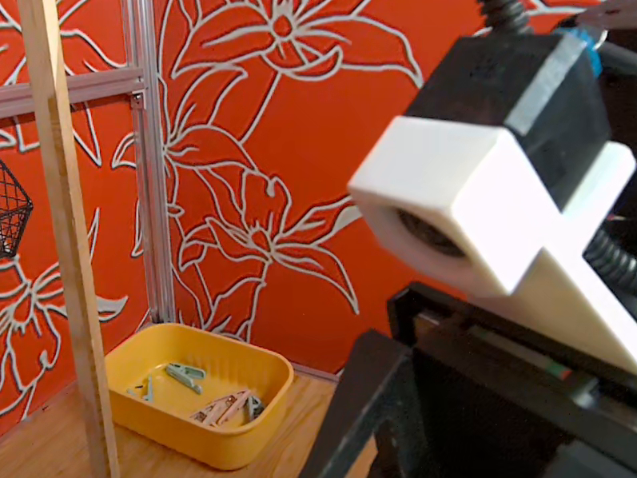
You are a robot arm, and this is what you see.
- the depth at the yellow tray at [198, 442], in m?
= 0.61
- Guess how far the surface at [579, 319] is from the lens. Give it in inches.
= 6
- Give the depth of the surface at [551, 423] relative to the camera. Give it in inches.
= 6
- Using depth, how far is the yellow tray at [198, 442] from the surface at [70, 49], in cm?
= 51
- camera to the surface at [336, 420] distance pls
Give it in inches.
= 7
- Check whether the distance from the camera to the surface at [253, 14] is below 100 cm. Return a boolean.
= true
